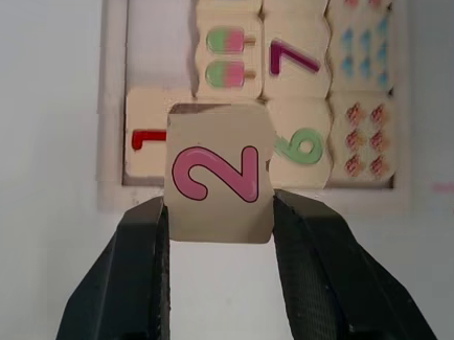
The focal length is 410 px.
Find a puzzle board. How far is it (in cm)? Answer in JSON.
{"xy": [272, 9], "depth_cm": 17.1}
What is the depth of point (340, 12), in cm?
17.3
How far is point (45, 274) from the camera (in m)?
0.164
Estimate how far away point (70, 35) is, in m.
0.170
